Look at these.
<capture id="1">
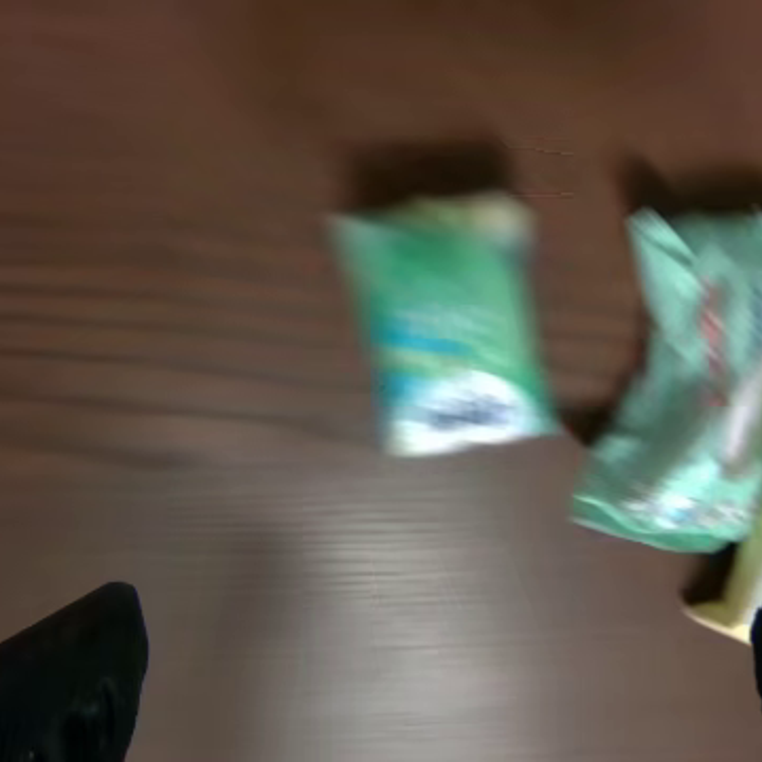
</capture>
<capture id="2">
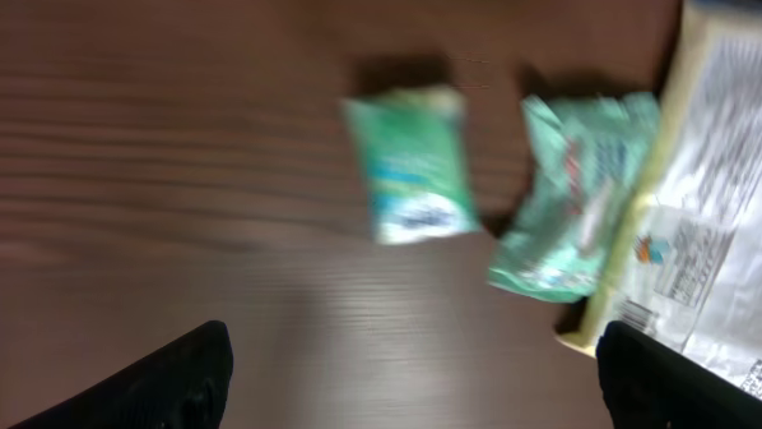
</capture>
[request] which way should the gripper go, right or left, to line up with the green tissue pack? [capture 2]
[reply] right
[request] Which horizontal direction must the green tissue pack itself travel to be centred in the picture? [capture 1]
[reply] left
